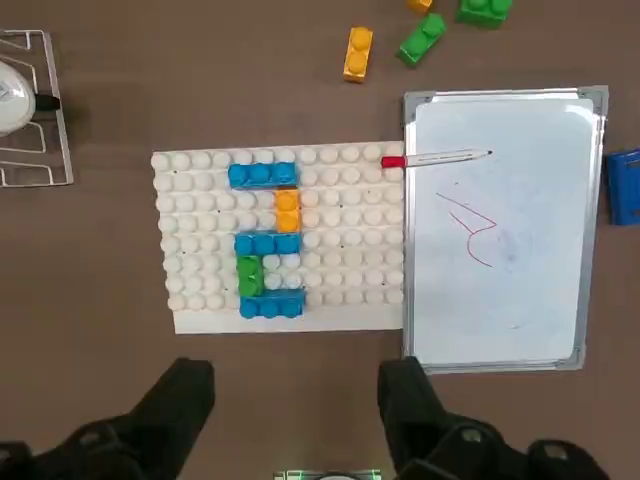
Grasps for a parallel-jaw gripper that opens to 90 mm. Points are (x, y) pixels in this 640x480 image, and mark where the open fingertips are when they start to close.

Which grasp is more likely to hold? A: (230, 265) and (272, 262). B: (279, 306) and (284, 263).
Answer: A

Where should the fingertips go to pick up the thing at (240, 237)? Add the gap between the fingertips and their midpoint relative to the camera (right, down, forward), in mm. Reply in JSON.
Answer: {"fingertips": [[264, 217], [272, 265]], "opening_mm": 75, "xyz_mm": [-81, -4, 580]}

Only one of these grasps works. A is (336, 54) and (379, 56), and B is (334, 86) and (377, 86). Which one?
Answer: A

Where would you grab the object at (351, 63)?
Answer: [[340, 54], [373, 60]]

